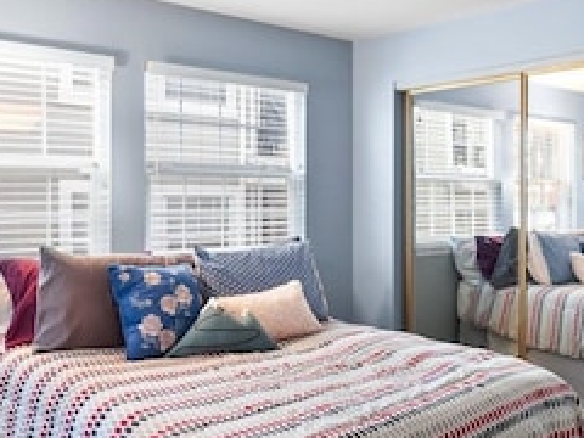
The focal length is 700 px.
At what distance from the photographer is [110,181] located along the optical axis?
11.9 feet

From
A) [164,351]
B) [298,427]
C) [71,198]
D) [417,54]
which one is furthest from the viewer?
[417,54]

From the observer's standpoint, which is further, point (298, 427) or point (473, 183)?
point (473, 183)

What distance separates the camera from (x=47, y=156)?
3445 millimetres

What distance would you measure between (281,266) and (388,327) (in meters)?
1.22

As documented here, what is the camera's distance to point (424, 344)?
9.70 feet

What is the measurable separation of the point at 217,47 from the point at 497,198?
183cm

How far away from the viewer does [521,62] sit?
3696 millimetres

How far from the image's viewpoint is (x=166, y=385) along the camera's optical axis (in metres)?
2.42

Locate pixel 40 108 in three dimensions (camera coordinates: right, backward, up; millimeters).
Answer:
(-1194, -3432, 537)

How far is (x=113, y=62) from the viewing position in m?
3.60

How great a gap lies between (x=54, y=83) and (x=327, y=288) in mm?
2119

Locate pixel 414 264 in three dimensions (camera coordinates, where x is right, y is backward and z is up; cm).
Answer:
(80, -444, -28)

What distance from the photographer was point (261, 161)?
169 inches

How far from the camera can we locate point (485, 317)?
4.05m

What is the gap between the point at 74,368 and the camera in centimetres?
262

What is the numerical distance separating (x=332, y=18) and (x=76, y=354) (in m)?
2.37

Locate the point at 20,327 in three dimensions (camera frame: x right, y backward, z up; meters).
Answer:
(-1.12, -3.03, -0.44)

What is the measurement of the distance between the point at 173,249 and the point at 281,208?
79 centimetres

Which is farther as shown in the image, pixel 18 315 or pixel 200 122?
pixel 200 122

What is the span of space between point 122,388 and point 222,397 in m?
0.35

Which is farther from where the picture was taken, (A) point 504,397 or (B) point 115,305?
(B) point 115,305

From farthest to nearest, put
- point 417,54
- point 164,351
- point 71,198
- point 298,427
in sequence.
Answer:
point 417,54, point 71,198, point 164,351, point 298,427
